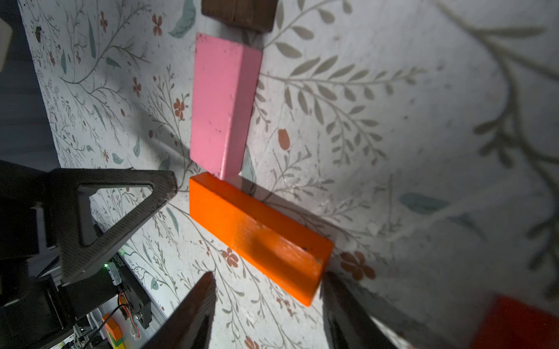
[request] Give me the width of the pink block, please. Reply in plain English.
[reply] My estimate is 0.031 metres.
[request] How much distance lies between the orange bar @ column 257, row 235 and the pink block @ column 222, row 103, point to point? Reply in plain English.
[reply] The distance is about 0.060 metres.
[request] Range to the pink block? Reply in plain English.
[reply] 0.090 metres or so.
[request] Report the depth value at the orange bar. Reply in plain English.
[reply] 0.095 metres.
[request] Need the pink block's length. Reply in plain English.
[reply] Approximately 0.059 metres.
